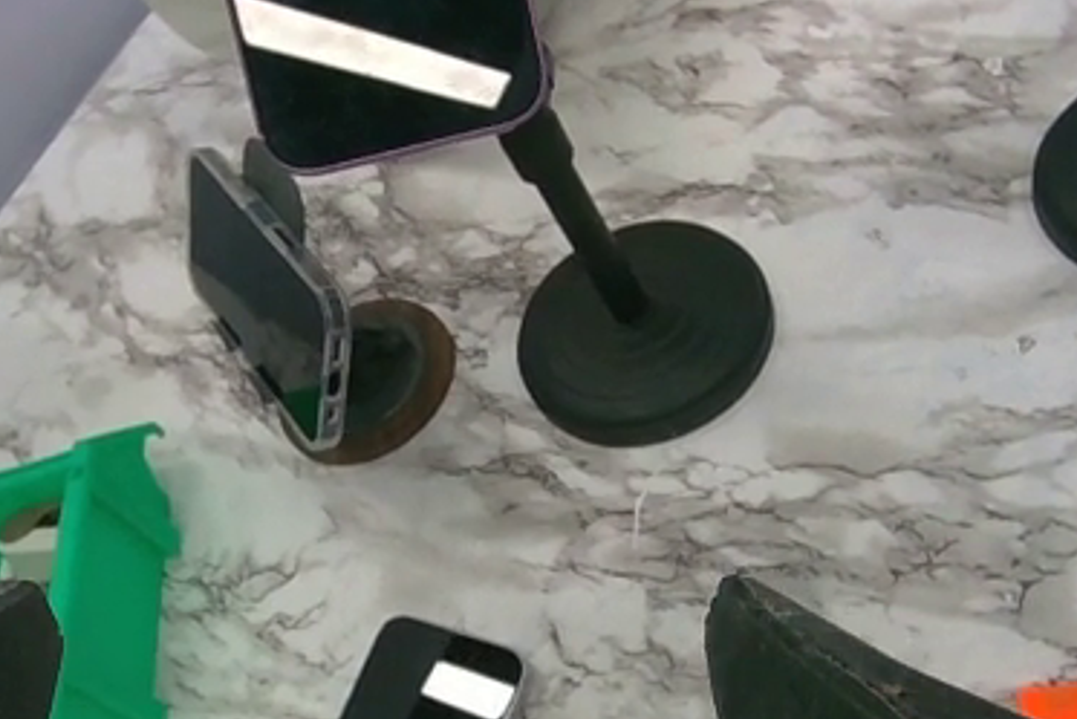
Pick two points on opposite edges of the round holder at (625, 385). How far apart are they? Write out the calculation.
Real size ≈ 10.9 cm
Edges: (533, 391), (763, 276)
Size in pixels = √((763 - 533)² + (391 - 276)²) = 257 px
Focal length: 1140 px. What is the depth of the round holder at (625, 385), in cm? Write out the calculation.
Distance = focal length · real size / size in pixels = 1140 · 10.9 / 257 = 48.4 cm
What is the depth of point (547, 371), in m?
0.501
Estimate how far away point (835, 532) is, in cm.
42.4
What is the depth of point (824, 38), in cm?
55.2
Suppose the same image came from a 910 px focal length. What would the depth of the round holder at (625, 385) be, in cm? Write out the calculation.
Distance = focal length · real size / size in pixels = 910 · 10.9 / 257 = 38.6 cm
